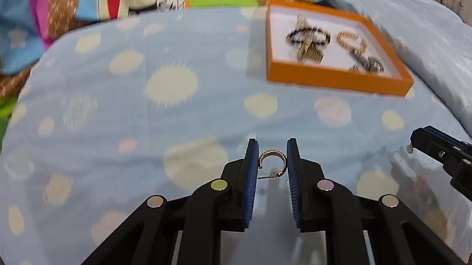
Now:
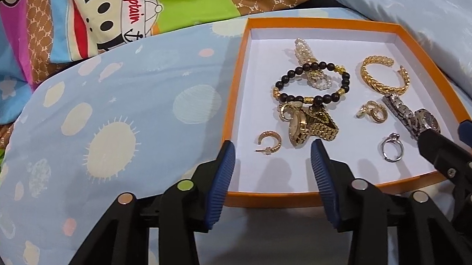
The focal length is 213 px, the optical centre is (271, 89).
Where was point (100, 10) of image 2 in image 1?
out of view
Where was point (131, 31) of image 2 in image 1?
[166, 2]
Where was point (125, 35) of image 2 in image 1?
[159, 4]
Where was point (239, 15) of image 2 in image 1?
[258, 4]
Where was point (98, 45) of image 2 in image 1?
[130, 9]
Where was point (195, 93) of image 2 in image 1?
[241, 53]
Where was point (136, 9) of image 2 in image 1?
out of view
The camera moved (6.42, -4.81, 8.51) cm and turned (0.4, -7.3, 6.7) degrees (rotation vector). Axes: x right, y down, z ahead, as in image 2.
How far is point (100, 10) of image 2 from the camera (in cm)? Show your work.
Match in image 1: out of view, so can't triangulate
Estimated depth ~ 27.4 cm
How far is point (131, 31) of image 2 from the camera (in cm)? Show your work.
Match in image 1: (166, 2)
Lens distortion: too large to triangulate
Estimated depth ~ 31.0 cm
